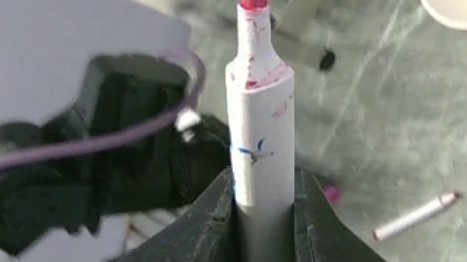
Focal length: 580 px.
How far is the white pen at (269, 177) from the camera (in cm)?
11.6
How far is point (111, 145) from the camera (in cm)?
38.7
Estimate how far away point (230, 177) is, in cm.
13.6
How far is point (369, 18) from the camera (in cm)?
53.8
